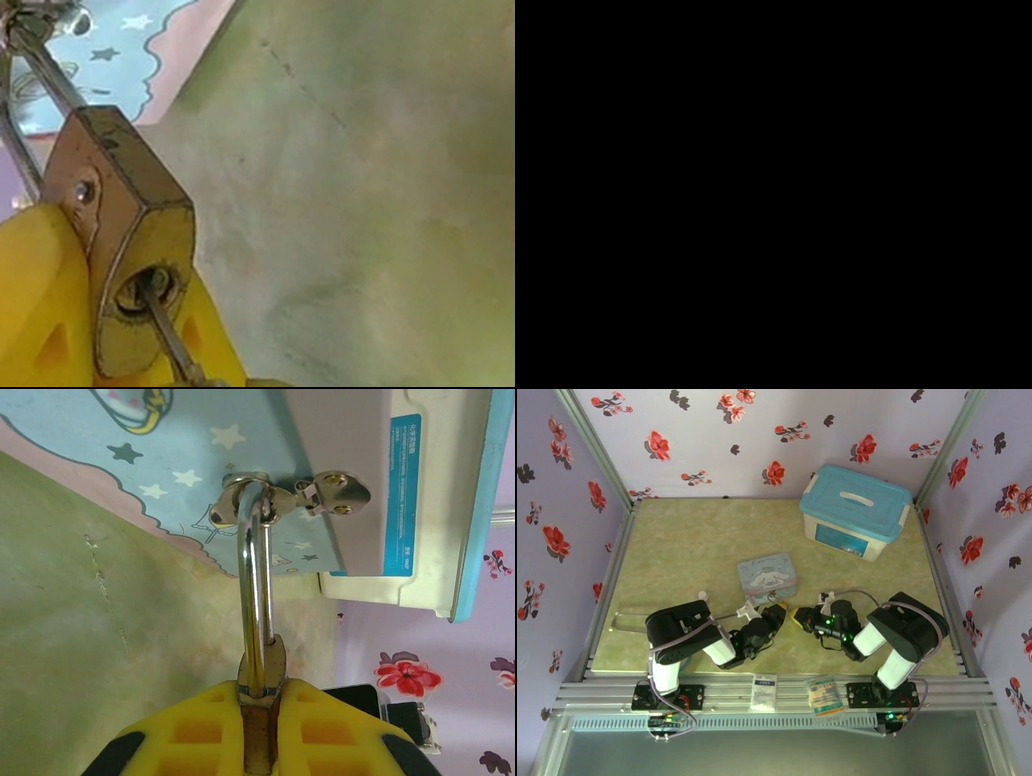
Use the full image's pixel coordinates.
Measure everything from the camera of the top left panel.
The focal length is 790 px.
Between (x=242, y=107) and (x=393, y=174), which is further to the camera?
(x=242, y=107)

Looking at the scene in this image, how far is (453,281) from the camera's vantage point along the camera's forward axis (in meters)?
0.119

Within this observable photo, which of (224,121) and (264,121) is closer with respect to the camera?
(264,121)

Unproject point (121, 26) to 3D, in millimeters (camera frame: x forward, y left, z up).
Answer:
(159, 28, 34)

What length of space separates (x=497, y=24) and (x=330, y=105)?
0.047m

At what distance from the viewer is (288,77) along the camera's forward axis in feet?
0.518

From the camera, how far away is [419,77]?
0.386ft

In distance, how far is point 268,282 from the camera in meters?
0.184

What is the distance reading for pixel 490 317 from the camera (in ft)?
0.369

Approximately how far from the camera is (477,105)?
0.107 meters

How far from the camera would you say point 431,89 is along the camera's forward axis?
0.115 meters

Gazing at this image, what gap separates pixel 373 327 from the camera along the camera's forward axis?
14.3cm

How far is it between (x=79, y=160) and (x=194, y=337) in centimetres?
3.1

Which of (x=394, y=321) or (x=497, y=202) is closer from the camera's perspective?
(x=497, y=202)

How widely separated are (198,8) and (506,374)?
0.092m

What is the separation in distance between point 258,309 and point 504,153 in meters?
0.100

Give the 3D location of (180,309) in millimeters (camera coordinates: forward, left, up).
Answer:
(111, 11, -16)
